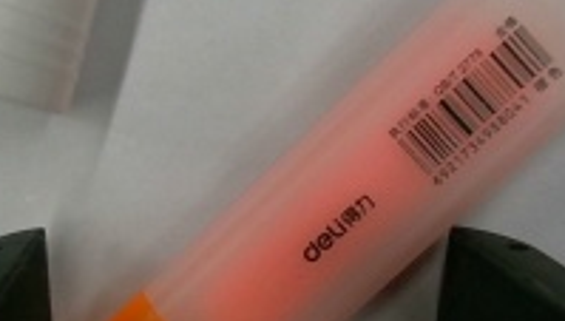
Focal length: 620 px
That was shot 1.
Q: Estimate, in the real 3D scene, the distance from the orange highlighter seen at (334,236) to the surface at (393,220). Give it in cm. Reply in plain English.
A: Measured in 3D, the distance from the orange highlighter seen at (334,236) to the surface at (393,220) is 0.9 cm.
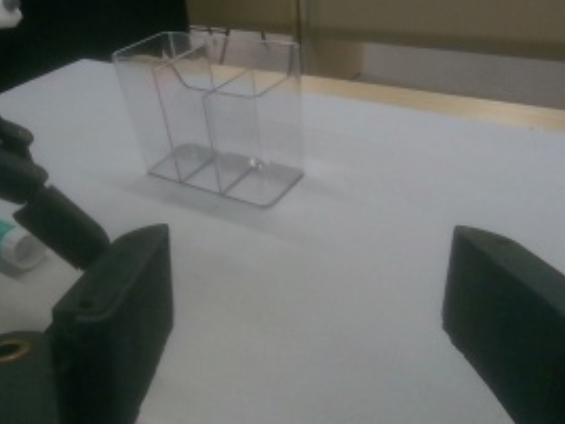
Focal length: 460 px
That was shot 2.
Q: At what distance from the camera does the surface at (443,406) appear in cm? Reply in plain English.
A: The distance from the camera to the surface at (443,406) comes out to 20.5 cm.
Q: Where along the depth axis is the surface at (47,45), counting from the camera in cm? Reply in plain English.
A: The camera is separated from the surface at (47,45) by 128.6 cm.
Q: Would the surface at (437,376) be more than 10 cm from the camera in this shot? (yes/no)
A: Yes.
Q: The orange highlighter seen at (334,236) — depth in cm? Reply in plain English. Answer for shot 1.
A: Relative to the camera, the orange highlighter seen at (334,236) sits at a depth of 8.9 cm.
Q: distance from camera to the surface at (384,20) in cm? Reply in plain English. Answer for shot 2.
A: The z-distance from the camera to the surface at (384,20) is 167.4 cm.
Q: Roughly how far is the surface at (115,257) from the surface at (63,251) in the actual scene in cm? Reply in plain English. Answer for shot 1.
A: Between the surface at (115,257) and the surface at (63,251), the distance is 0.9 cm.
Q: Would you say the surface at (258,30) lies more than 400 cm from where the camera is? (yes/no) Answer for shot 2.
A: No.
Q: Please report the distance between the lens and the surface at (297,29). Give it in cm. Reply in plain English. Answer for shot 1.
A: Looking through the camera, the surface at (297,29) is about 10.3 cm away.
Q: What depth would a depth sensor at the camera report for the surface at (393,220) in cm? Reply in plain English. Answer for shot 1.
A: The camera sees the surface at (393,220) at a depth of 9.0 cm.
